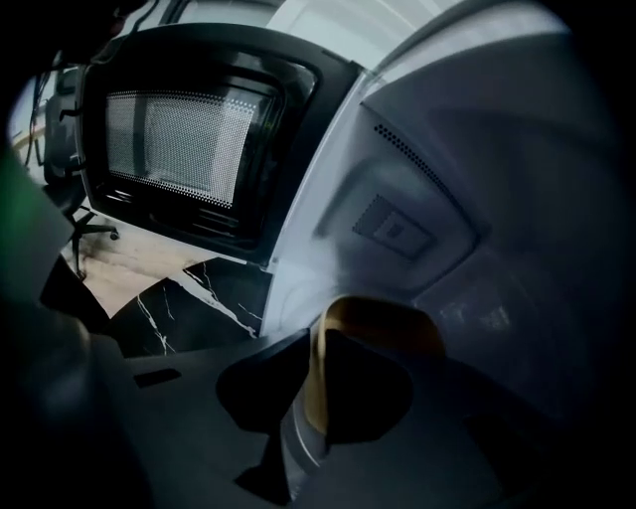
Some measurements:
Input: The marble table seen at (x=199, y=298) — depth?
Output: About 15.2 centimeters from the camera.
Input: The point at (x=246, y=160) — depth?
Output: About 12.3 centimeters from the camera.
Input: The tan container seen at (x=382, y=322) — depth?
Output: About 15.5 centimeters from the camera.
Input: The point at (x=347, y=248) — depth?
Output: About 18.0 centimeters from the camera.
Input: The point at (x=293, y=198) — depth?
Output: About 14.1 centimeters from the camera.
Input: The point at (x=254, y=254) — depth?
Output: About 19.4 centimeters from the camera.
